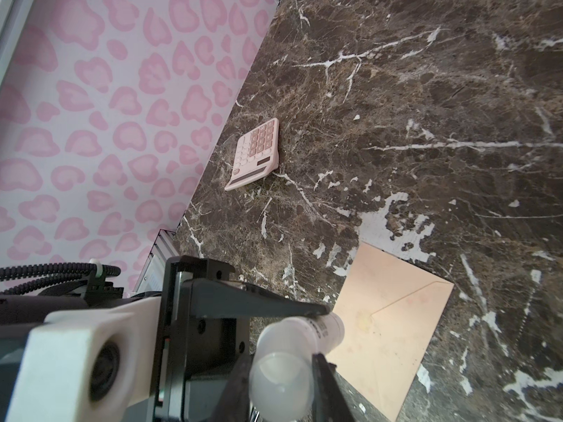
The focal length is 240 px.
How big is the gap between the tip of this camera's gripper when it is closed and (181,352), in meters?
0.07

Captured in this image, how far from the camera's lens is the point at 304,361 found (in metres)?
0.09

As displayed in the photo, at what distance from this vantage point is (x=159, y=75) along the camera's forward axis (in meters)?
0.57

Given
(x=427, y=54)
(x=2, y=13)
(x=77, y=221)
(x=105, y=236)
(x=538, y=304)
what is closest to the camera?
(x=538, y=304)

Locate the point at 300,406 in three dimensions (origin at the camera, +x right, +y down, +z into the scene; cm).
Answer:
(0.7, 6.5, 8.4)

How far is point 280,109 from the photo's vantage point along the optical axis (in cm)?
50.9

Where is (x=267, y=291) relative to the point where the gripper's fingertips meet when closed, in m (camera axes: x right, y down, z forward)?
(-0.008, 0.005, 0.080)

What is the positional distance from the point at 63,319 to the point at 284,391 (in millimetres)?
81

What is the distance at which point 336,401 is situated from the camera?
6.6 centimetres

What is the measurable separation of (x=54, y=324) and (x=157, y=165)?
0.64m

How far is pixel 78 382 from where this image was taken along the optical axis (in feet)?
0.23

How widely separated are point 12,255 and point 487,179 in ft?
2.88

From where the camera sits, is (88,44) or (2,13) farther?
(88,44)

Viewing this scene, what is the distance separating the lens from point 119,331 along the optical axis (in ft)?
0.29

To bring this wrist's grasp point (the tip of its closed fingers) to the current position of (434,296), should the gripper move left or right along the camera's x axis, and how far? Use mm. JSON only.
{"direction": "right", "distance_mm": 174}

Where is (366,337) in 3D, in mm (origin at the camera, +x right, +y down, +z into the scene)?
(107, 150, 300)

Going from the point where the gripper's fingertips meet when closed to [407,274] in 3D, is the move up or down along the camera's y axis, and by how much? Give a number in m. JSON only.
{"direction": "down", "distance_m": 0.022}

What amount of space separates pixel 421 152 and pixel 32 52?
68.8 cm

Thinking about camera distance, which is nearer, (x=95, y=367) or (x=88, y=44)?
(x=95, y=367)

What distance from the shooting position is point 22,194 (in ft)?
1.62

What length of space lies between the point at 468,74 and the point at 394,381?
366mm

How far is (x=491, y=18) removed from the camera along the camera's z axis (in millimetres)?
307

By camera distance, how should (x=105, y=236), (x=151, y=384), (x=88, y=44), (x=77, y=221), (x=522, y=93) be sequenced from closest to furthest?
(x=151, y=384), (x=522, y=93), (x=88, y=44), (x=77, y=221), (x=105, y=236)

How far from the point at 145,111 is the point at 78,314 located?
2.027 ft

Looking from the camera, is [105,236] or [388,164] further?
[105,236]

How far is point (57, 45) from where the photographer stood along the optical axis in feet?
1.47

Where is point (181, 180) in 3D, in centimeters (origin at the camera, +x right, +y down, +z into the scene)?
(-29.7, -8.4, 69.7)
